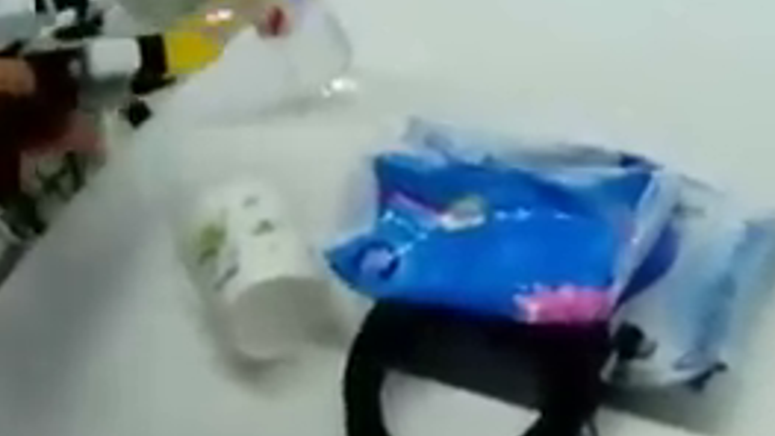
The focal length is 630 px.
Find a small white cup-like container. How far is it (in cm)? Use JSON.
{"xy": [249, 269], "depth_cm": 28.2}
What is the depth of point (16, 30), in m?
0.290
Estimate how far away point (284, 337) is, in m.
0.305
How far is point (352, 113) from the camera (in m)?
0.459
